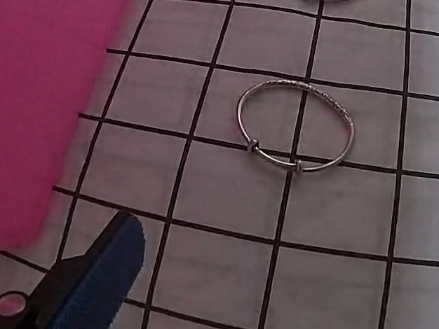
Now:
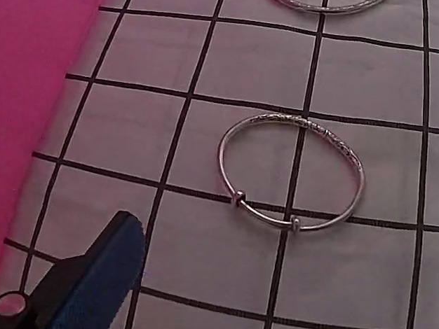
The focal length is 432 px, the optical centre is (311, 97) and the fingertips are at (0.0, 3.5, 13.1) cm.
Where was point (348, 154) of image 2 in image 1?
[341, 112]
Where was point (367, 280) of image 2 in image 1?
[355, 212]
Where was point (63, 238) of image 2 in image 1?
[105, 181]
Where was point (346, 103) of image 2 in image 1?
[340, 73]
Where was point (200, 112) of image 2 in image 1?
[221, 78]
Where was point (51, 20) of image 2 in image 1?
[95, 3]
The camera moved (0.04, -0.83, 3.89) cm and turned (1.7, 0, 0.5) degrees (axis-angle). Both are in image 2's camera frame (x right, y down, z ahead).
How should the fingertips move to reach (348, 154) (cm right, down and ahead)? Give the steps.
In image 1: (341, 112)
Lens distortion: small
Corrected for the turn = (341, 112) rotated by (-1.7, 0, -0.5) degrees = (341, 125)
Shift in y = 125 - 154 = -29 px
Pixels from centre = 125 - 97 = 28 px
Depth = (focal length × move down - pixels from centre × move ahead) / shift = (432 × (-0.83) - 28 × 3.89) / (-29) = (-358.56 - 108.92) / (-29) = -467.48 / (-29) = 16.1 cm
Right of the camera = (x - centre x) × depth / focal length = (348 - 311) × 16.1 / 432 = 1.4 cm
Down from the camera = (y - centre y) × depth / focal length = (154 - 97) × 16.1 / 432 = 2.1 cm
From the fingertips = (right, down, depth) - fingertips = (1.4, 2.1, 16.1) - (0.0, 3.5, 13.1) = (1.4, -1.4, 3.0) cm
If I closed now, would that point be between the fingertips? no
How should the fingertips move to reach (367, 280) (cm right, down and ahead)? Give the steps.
In image 1: (355, 212)
Lens distortion: too large to triangulate
Estimated depth ≈ 13.6 cm
Right of the camera ≈ 1.9 cm
Down from the camera ≈ 6.2 cm
From the fingertips = (right, down, depth) - fingertips = (1.9, 6.2, 13.6) - (0.0, 3.5, 13.1) = (1.9, 2.7, 0.5) cm
If I closed now, would that point be between the fingertips? no
